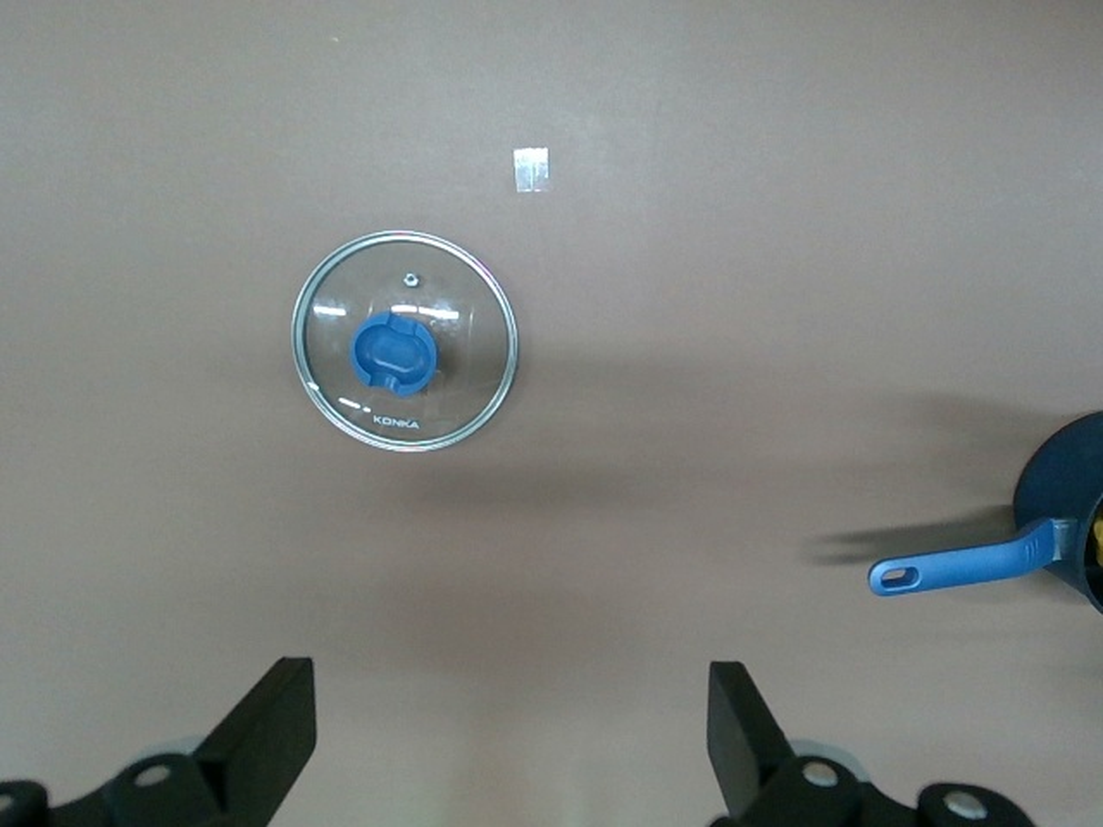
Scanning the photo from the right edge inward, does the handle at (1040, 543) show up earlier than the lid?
yes

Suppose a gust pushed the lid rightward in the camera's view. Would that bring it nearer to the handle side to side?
yes

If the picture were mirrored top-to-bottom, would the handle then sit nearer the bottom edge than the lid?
no

